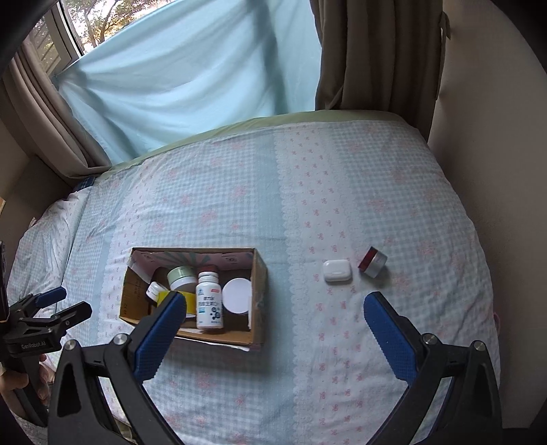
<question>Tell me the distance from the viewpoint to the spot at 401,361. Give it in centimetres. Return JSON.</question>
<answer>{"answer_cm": 6.5}</answer>
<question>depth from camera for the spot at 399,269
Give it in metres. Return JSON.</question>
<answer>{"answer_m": 0.386}</answer>
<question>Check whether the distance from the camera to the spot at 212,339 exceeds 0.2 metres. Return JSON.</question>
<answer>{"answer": true}</answer>
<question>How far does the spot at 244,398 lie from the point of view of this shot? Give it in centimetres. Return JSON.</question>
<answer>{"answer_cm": 32.1}</answer>
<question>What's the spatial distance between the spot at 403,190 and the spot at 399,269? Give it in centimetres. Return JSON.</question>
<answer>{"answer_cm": 21.6}</answer>
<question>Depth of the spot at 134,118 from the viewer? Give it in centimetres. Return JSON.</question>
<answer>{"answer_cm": 80.0}</answer>
